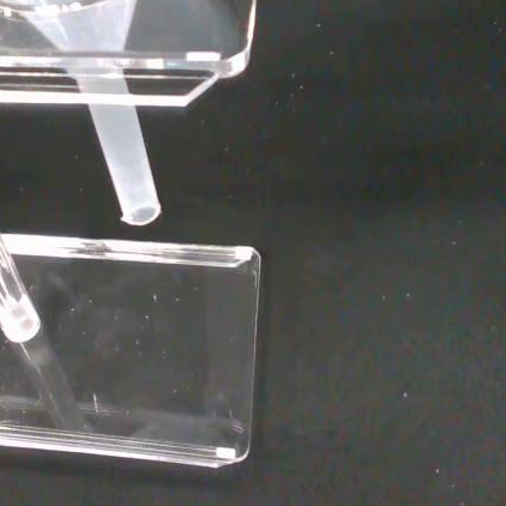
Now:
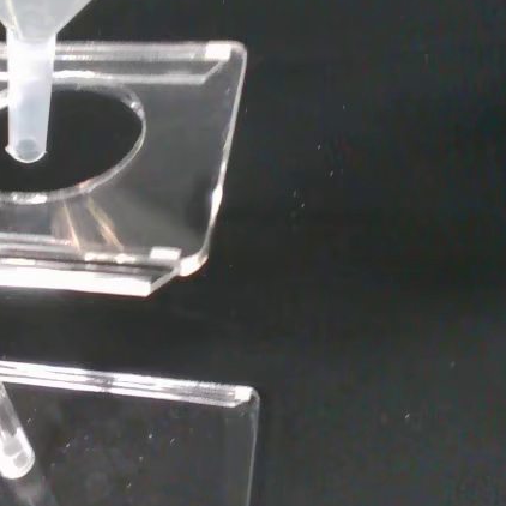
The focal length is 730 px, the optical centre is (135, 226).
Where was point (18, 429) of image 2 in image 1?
[23, 294]
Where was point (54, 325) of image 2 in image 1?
[49, 197]
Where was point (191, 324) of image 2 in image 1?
[188, 190]
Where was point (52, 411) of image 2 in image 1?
[54, 279]
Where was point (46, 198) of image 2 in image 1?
[65, 9]
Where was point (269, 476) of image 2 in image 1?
[273, 328]
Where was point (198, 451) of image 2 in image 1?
[202, 309]
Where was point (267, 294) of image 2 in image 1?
[265, 157]
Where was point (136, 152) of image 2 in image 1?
out of view
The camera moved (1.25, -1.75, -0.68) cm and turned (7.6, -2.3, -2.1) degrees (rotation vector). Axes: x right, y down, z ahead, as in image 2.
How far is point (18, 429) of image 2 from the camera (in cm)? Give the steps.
Match in image 1: (23, 294)
Lens distortion: small
With the camera's turn undone = (23, 294) rotated by (-7.6, 2.3, 2.1) degrees = (47, 389)
Disparity in y = 389 - 429 = -40 px
Pixels from centre = 389 - 226 = 163 px
Depth = (focal length × move down - pixels from centre × move ahead) / disparity = (730 × (-1.75) - 163 × (-0.68)) / (-40) = (-1277.5 - (-110.84)) / (-40) = -1166.66 / (-40) = 29.2 cm
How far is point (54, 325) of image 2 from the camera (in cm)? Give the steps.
Match in image 1: (49, 197)
Lens distortion: small
With the camera's turn undone = (49, 197) rotated by (-7.6, 2.3, 2.1) degrees = (78, 291)
Disparity in y = 291 - 325 = -34 px
Pixels from centre = 291 - 226 = 65 px
Depth = (focal length × move down - pixels from centre × move ahead) / disparity = (730 × (-1.75) - 65 × (-0.68)) / (-34) = (-1277.5 - (-44.2)) / (-34) = -1233.3 / (-34) = 36.3 cm
